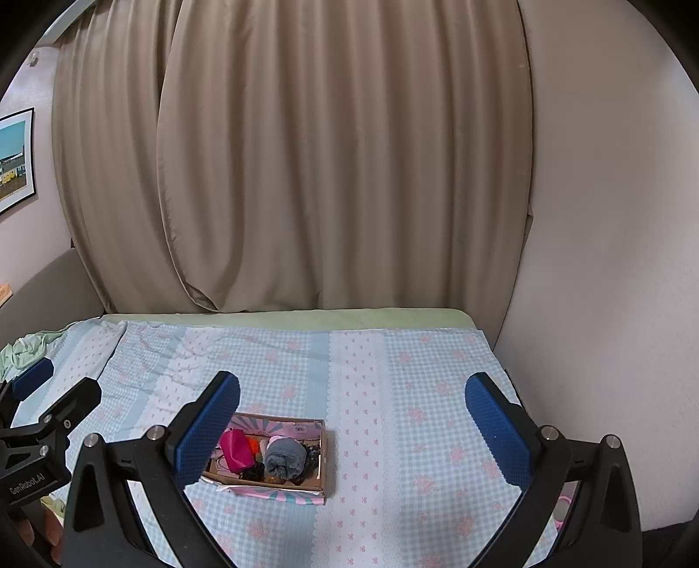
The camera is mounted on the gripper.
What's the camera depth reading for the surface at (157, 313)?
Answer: About 1031 mm.
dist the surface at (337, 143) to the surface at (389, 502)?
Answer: About 975 mm.
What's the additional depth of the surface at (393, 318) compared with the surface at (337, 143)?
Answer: About 215 mm.
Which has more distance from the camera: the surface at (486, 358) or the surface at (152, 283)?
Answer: The surface at (152, 283).
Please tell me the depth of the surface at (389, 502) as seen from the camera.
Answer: About 437 mm.
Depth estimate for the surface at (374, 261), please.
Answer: About 960 mm.
